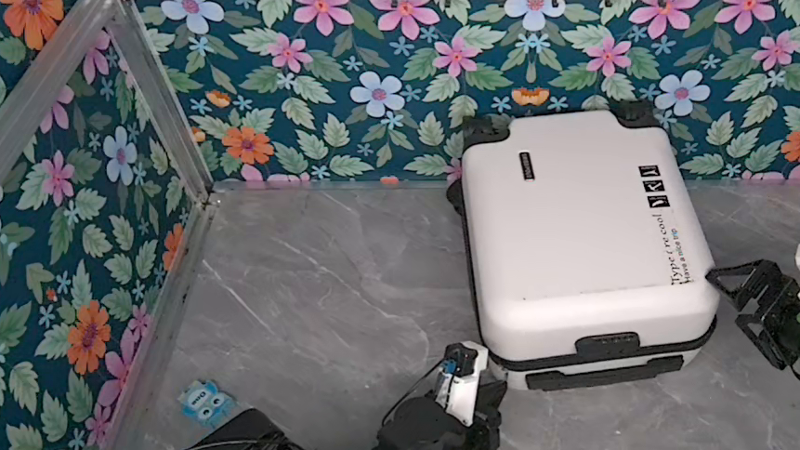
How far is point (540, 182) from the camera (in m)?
0.936
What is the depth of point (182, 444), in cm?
91.8
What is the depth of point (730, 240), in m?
1.151
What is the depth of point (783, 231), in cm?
115.8
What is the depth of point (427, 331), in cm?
103.4
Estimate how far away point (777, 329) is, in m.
0.768
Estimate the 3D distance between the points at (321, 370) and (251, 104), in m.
0.463
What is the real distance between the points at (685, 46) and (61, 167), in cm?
90.0
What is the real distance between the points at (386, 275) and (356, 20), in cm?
39.3
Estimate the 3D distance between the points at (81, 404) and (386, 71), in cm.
64.9
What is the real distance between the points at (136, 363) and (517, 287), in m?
0.637
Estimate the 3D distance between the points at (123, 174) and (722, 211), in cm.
97.5
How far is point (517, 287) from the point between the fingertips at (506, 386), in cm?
14.0
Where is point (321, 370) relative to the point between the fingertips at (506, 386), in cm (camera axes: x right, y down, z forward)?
-27.0, 0.0, 11.6
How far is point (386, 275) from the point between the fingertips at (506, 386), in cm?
31.8
